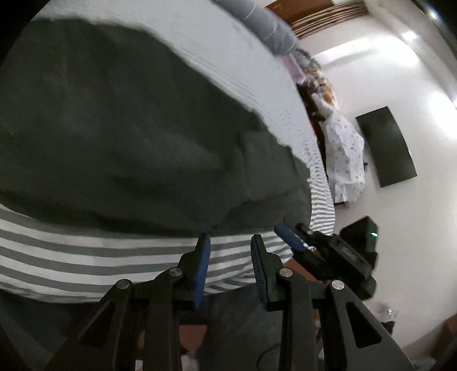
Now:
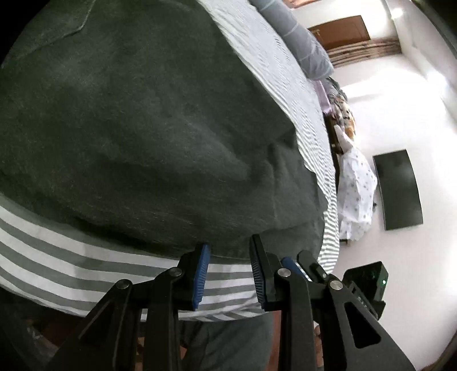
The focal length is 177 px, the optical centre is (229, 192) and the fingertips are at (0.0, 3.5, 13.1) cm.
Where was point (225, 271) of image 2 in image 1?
[221, 242]
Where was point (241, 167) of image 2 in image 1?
[214, 159]
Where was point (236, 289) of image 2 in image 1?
[234, 257]
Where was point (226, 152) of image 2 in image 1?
[200, 149]
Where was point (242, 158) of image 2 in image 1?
[214, 151]
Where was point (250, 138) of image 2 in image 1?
[218, 133]
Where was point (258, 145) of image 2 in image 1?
[226, 137]
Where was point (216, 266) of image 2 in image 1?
[214, 238]
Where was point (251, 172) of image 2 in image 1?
[220, 162]
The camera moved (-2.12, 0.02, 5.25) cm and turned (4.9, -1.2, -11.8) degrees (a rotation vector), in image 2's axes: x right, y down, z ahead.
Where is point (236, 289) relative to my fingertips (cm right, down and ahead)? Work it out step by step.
Match in image 1: (234, 257)
Lens distortion: too large to triangulate
Depth by eye ~ 18.8 cm
Right of the camera ~ 0.9 cm
Down from the camera ~ 11.6 cm
Offset = (right, down, depth) - fingertips = (0.9, 11.6, 18.8) - (0.0, 3.5, 13.1) = (0.9, 8.1, 5.7) cm
Would closing now pinch that exact spot? no
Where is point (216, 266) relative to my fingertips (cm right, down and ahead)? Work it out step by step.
Match in image 1: (214, 238)
Lens distortion: too large to triangulate
Depth by eye ~ 16.5 cm
Right of the camera ~ -1.2 cm
Down from the camera ~ 7.3 cm
Offset = (right, down, depth) - fingertips = (-1.2, 7.3, 16.5) - (0.0, 3.5, 13.1) = (-1.2, 3.8, 3.4) cm
Would closing now pinch that exact spot? no
